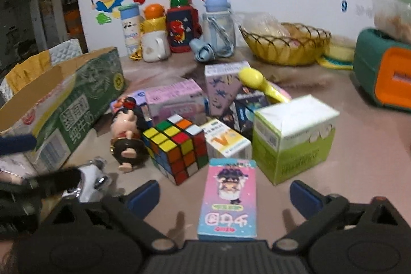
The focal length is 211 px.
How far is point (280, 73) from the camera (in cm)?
46.6
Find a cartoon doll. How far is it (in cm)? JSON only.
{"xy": [128, 133], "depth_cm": 23.9}
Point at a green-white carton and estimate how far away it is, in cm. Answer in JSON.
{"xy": [293, 138], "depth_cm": 19.1}
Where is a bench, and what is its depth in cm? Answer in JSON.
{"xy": [368, 161], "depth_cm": 23.7}
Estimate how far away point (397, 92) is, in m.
0.300
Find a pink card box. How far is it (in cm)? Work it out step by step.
Pixel: (228, 199)
Opposite edges: (203, 198), (256, 199)
Span in the image = sqrt((256 - 203)^2 + (199 - 198)^2) = 53 px
Physical span ≈ 4.5 cm
Distance = focal length * physical span / span in the image = 211 * 4.5 / 53 = 17.9 cm
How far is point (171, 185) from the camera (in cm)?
23.2
